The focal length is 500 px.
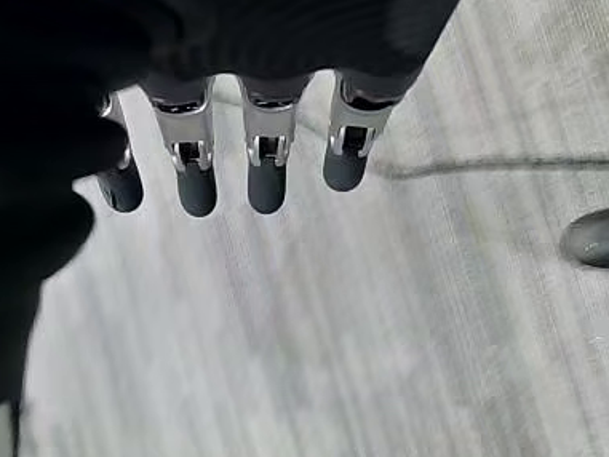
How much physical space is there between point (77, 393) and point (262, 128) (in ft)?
3.710

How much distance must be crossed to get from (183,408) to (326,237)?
0.456 metres

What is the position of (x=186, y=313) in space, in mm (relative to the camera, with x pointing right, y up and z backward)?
(-210, -152, -875)

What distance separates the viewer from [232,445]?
861 millimetres

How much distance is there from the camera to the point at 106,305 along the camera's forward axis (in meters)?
0.988

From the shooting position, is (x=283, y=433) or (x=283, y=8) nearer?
(x=283, y=8)

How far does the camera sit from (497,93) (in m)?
0.582

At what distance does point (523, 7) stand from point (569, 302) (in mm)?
315

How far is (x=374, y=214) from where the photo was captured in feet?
2.207

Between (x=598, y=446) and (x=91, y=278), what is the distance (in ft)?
2.856

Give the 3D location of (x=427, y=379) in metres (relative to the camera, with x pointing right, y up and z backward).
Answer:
(0.156, -0.195, -0.666)

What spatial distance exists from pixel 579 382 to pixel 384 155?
0.333m

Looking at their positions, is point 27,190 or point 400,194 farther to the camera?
point 400,194

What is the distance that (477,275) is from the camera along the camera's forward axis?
618mm

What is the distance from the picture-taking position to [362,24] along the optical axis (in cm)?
8.5

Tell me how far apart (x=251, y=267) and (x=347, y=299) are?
0.167 meters

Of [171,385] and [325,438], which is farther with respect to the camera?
[171,385]

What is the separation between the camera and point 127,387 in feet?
3.249

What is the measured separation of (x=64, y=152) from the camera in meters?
0.062

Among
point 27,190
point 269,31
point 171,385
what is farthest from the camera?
point 171,385

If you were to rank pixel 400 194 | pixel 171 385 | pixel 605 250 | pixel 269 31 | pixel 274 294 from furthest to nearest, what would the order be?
1. pixel 171 385
2. pixel 274 294
3. pixel 400 194
4. pixel 605 250
5. pixel 269 31

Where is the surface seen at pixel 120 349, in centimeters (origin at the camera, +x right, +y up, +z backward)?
(-37.2, -24.5, -98.5)

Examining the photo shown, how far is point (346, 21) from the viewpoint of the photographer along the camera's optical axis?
82mm
